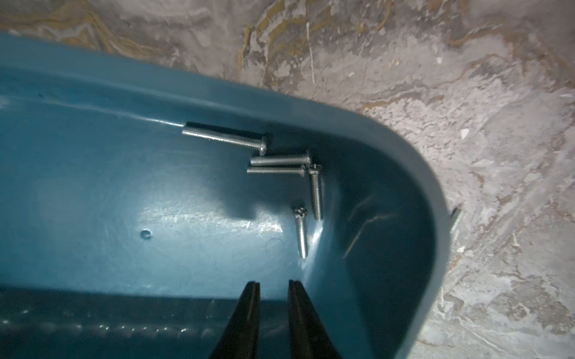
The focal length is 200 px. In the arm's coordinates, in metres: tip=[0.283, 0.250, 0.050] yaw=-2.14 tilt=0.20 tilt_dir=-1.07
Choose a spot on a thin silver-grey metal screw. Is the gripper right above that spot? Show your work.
Thin silver-grey metal screw: at (256, 144)
Where the gripper would land: (272, 242)
Gap right in the image ≈ -0.008 m
Gap up in the image ≈ 0.061 m
Image right, in the arm's axes = (cos(yaw), sin(yaw)) = (cos(-2.14), sin(-2.14)) = (-0.539, -0.842)
Image up, in the arm's axes = (-sin(yaw), cos(yaw)) = (0.842, -0.539)
Move = gap right × image right + gap up × image up = -0.008 × (-0.539, -0.842) + 0.061 × (0.842, -0.539) = (0.056, -0.026) m
Goal = tip + move = (0.283, 0.250) + (0.056, -0.026) = (0.339, 0.224) m
Distance to move = √(0.056² + (-0.026)²) = 0.062 m
Lined up (within 0.02 m)? 0.062 ≥ 0.02, so no
